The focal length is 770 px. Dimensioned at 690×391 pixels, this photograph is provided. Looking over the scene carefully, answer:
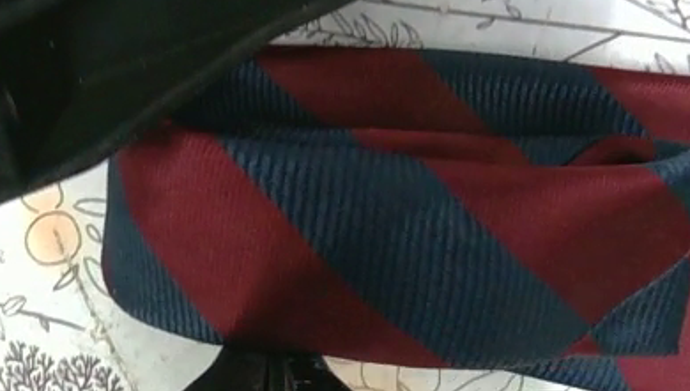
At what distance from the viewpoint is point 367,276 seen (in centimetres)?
11.0

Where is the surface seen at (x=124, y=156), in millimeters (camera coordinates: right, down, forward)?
(-35, -6, 118)

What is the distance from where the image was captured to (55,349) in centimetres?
15.6

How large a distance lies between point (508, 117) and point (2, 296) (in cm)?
10.9

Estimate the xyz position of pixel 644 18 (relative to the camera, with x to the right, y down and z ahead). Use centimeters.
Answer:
(5.3, -3.1, 14.2)

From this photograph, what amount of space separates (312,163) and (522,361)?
0.144 feet

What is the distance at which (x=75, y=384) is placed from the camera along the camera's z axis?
6.16 inches

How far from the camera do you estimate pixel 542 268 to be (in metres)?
0.11

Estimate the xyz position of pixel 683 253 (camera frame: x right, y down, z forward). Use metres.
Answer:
(0.051, 0.009, 0.120)

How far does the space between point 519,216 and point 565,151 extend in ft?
0.09

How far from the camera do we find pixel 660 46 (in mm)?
142

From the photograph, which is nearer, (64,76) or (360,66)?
(64,76)

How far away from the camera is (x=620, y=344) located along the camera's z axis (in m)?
0.13

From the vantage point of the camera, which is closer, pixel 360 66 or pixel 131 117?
pixel 131 117

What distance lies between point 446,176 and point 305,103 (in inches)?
1.78

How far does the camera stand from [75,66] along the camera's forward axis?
4.02 inches

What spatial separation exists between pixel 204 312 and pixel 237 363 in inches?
0.44

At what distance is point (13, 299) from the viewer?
0.514ft

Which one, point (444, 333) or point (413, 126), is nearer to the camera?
point (444, 333)

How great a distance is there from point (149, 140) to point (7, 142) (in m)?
0.03

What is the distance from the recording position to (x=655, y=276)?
0.12 m
